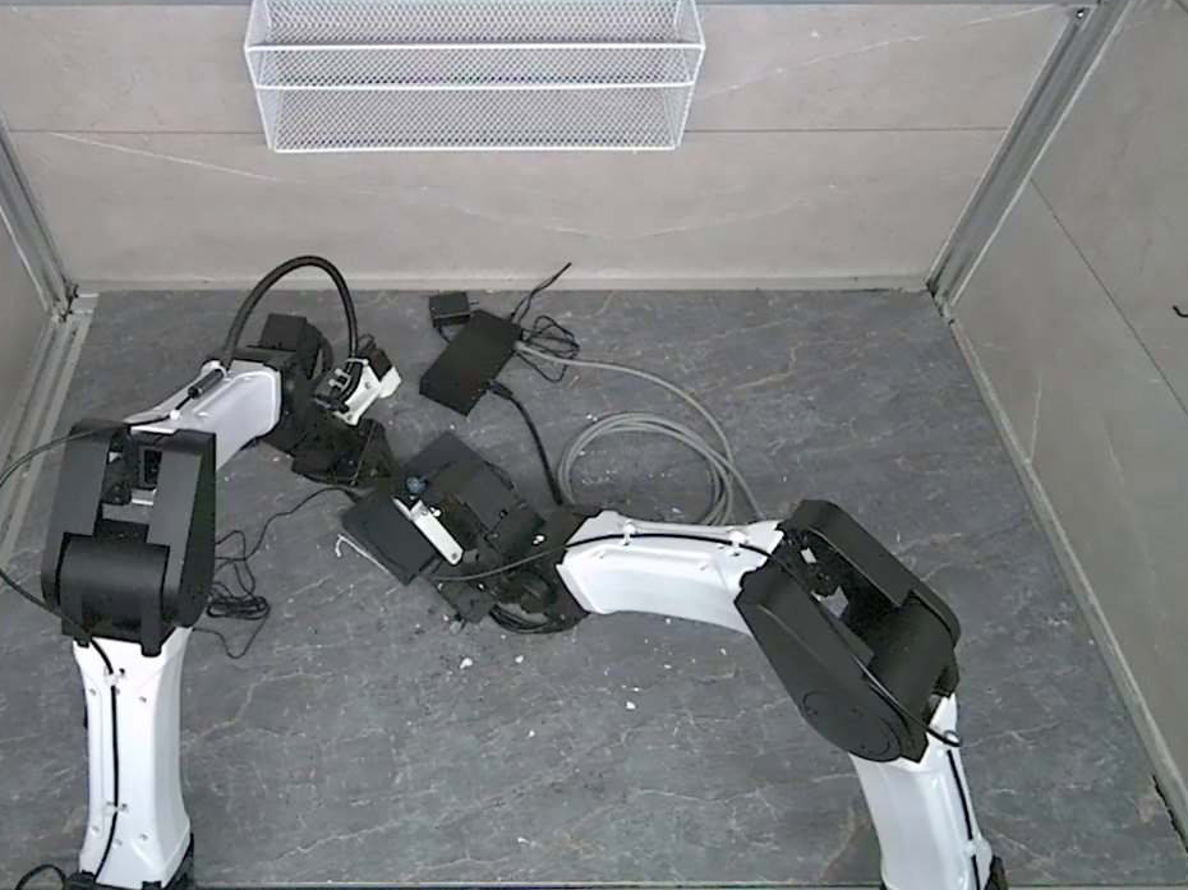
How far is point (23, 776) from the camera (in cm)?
84.5
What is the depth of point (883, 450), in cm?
107.7
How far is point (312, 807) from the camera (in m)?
0.824
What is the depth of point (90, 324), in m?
1.208
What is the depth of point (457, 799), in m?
0.828
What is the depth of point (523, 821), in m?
0.818
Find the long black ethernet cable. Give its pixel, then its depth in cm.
(493, 383), 111.6 cm
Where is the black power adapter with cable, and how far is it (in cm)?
(449, 309), 121.8 cm
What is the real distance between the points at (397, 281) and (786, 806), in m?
0.771
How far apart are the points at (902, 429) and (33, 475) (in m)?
1.009
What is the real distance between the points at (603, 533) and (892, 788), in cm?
24.0
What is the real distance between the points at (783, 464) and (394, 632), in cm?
48.1
